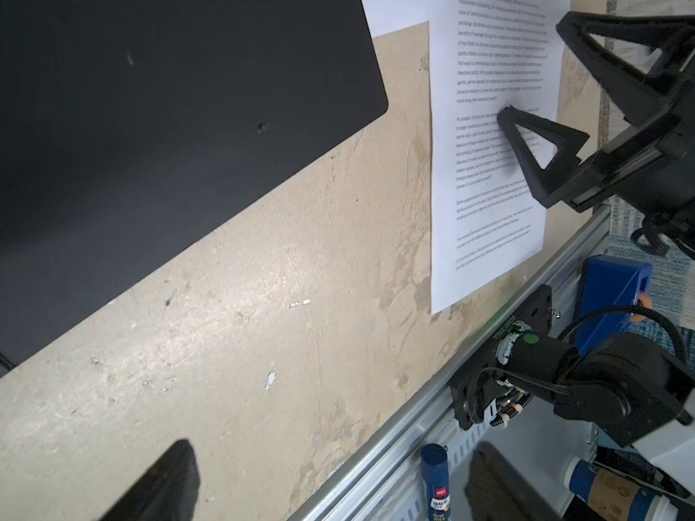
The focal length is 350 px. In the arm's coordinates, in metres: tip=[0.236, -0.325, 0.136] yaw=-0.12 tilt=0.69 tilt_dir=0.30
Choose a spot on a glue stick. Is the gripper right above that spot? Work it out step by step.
Glue stick: at (436, 497)
Going straight down, the gripper lands at: (199, 322)
Gap right in the image ≈ 0.202 m
Gap up in the image ≈ -0.210 m
Image right, in the arm's axes = (cos(yaw), sin(yaw)) = (cos(-0.12), sin(-0.12)) = (0.993, -0.120)
Image up, in the arm's axes = (-sin(yaw), cos(yaw)) = (0.120, 0.993)
Move = gap right × image right + gap up × image up = 0.202 × (0.993, -0.120) + (-0.210) × (0.120, 0.993) = (0.175, -0.233) m
Goal = tip + move = (0.236, -0.325) + (0.175, -0.233) = (0.411, -0.558) m
Length of the move = √(0.175² + (-0.233)²) = 0.291 m
Lined up (within 0.02 m)? 0.291 ≥ 0.02, so no
